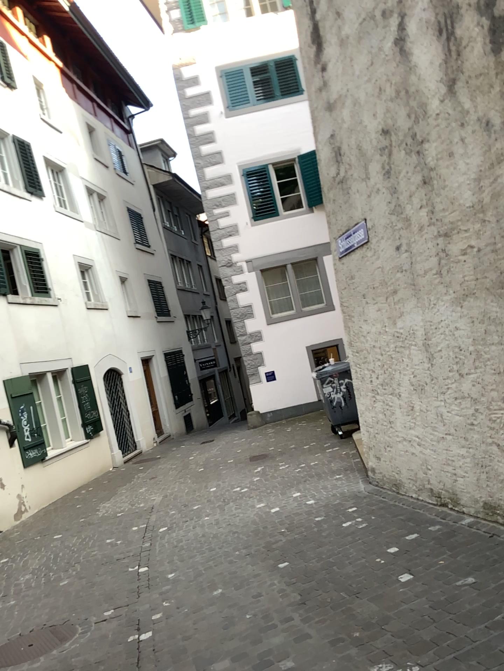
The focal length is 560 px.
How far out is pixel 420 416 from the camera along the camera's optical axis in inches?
186

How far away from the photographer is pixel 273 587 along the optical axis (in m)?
4.14

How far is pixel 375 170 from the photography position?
4.76m

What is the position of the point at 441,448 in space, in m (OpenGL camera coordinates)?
(1.53, -0.96, -4.47)

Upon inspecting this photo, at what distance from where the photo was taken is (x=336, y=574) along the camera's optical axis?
3973 millimetres

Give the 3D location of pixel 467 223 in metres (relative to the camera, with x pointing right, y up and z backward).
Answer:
(1.38, 0.67, -3.55)

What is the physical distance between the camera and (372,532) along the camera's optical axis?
15.0 feet

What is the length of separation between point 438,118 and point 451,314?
1329 millimetres

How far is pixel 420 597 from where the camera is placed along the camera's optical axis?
3.20 m

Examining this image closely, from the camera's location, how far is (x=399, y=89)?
4.08 m

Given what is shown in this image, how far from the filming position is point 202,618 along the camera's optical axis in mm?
4004

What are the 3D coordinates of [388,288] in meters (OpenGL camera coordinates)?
(1.23, 0.36, -4.98)

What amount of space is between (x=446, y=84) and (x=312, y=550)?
11.9ft

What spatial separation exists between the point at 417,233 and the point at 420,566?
2.36 metres

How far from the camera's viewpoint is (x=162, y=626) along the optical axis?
4.08 meters
